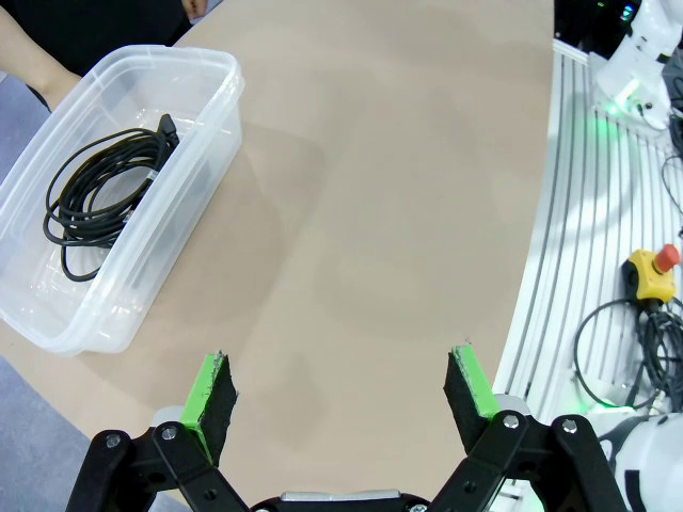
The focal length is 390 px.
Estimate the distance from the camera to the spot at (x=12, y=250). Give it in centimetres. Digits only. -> 32.3
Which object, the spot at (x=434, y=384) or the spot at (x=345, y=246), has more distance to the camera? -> spot at (x=345, y=246)
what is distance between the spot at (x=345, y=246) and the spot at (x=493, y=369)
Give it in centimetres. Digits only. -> 19.2
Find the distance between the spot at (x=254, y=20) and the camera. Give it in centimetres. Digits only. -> 55.3
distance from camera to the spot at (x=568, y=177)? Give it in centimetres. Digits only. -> 60.6
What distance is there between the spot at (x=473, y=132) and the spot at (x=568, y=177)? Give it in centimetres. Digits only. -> 28.8
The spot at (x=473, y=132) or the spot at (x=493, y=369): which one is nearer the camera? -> spot at (x=493, y=369)
